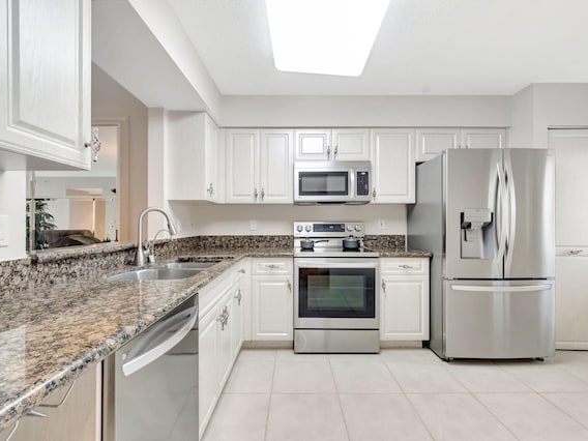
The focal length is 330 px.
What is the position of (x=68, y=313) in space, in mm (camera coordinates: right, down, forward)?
(-708, 291, 1037)

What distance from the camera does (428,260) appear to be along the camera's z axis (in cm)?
294

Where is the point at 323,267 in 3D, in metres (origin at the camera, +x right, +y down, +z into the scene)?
(0.26, 0.41, 2.88)

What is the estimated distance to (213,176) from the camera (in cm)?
306

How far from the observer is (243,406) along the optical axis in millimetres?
2034

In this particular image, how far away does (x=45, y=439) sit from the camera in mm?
798

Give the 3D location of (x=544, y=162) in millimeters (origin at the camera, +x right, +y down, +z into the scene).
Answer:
(1993, -467, 2575)

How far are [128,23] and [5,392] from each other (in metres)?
1.60

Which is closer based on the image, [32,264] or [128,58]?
[32,264]

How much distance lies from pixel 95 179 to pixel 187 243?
3.89ft

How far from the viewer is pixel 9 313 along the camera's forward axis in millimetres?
1021

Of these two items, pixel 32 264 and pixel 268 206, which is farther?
pixel 268 206

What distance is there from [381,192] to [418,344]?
1464 mm

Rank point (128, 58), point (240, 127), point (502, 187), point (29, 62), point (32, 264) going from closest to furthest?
1. point (29, 62)
2. point (32, 264)
3. point (128, 58)
4. point (502, 187)
5. point (240, 127)

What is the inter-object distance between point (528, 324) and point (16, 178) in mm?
3391

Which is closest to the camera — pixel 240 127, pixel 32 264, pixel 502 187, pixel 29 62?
pixel 29 62

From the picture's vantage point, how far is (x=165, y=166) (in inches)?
109

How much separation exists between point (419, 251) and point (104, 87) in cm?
331

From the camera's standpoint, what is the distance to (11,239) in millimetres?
1259

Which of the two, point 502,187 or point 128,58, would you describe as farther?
point 502,187

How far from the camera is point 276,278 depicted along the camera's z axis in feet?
9.63

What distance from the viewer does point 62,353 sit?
71 centimetres

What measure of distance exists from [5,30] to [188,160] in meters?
1.98
